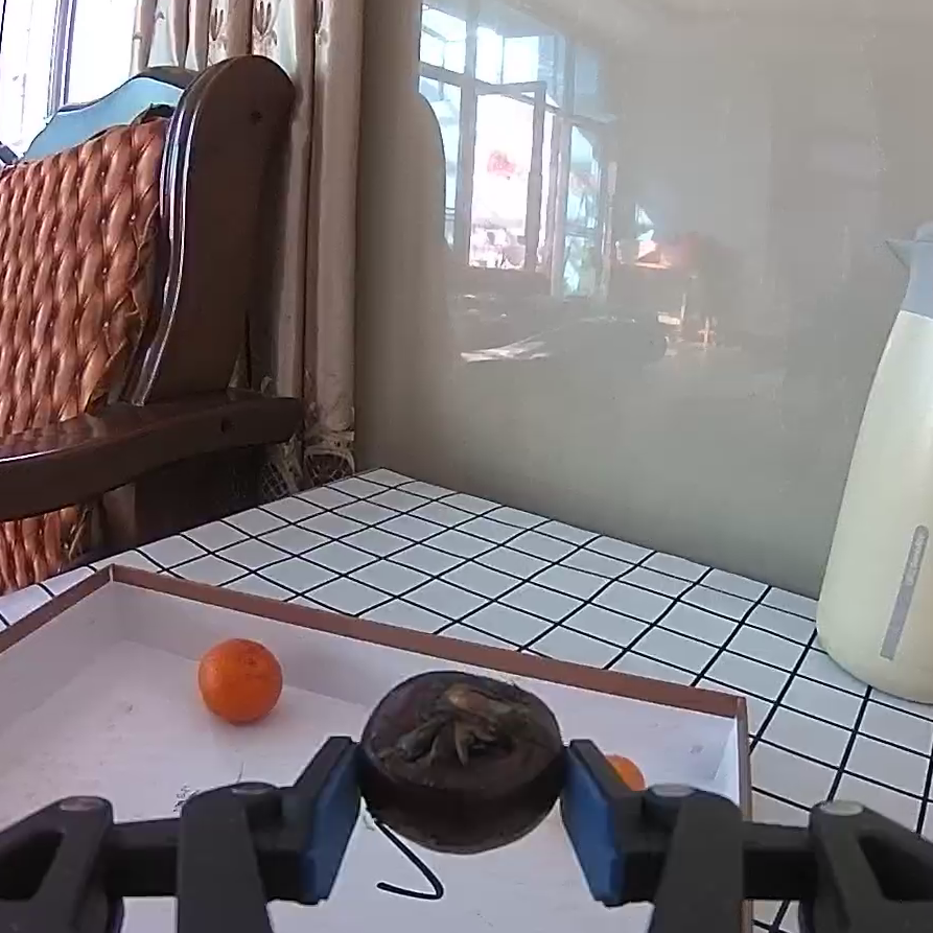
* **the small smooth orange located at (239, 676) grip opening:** 4.0 cm
